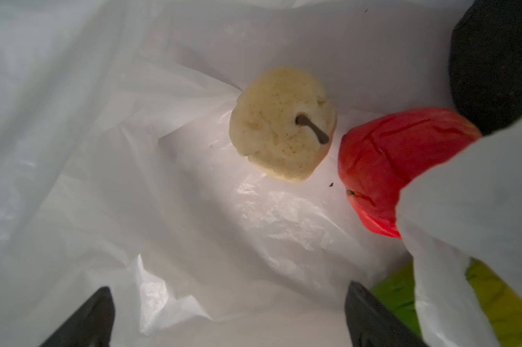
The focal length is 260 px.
Determine whether the whitish knobbly fruit located at (x=282, y=121) is narrower than 10 cm.
yes

Please report the distance between the lens and the whitish knobbly fruit located at (x=282, y=121). Answer in cm. Round it.
14 cm

What depth would a depth sensor at the camera report for the red fruit located at (x=396, y=146)? Answer in cm. Round it.
14 cm

